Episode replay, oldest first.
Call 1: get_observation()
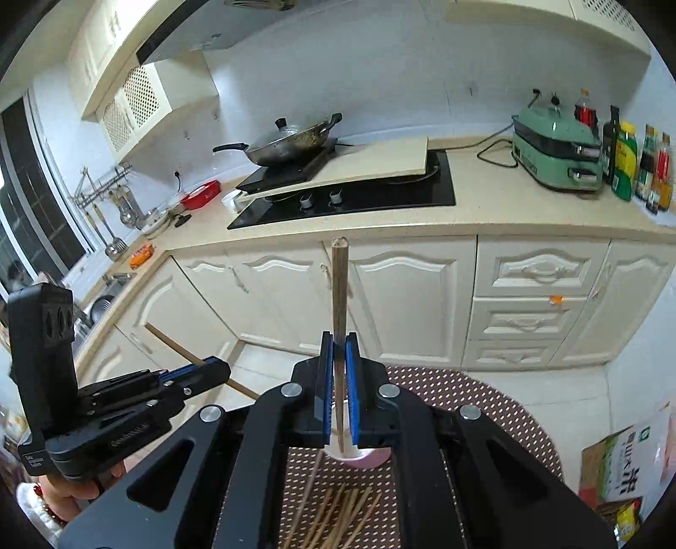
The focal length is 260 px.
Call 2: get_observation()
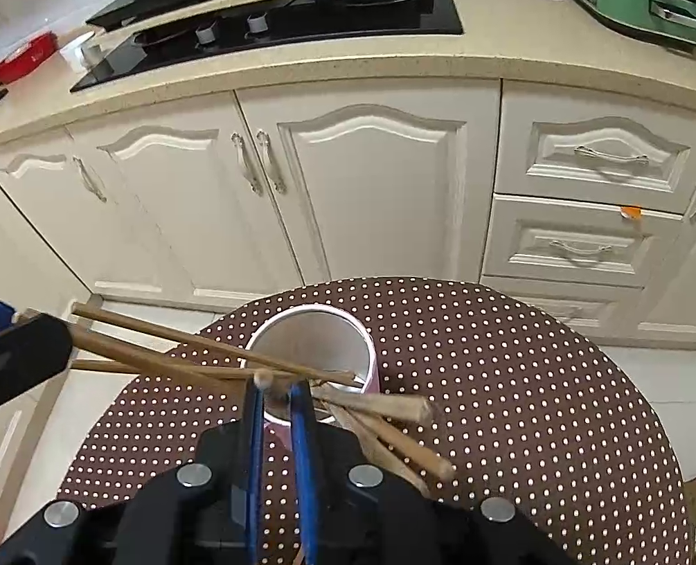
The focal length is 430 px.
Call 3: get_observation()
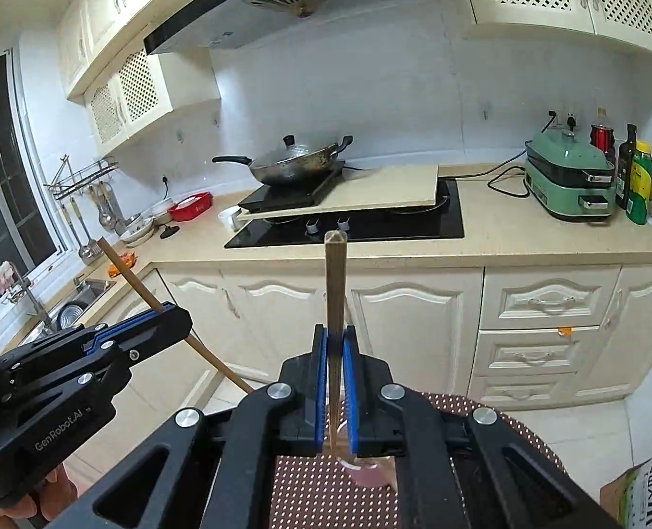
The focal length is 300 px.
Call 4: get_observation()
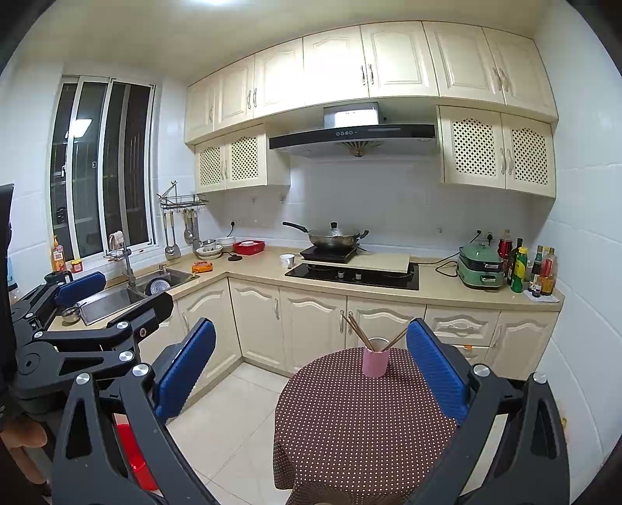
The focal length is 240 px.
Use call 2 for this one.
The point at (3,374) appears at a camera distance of 0.082 m.
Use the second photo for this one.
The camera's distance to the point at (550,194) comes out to 0.665 m.
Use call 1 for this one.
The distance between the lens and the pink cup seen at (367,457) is 0.248 m.
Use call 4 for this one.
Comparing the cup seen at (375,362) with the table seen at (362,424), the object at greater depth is the cup.
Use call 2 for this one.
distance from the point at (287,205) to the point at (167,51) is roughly 0.385 m
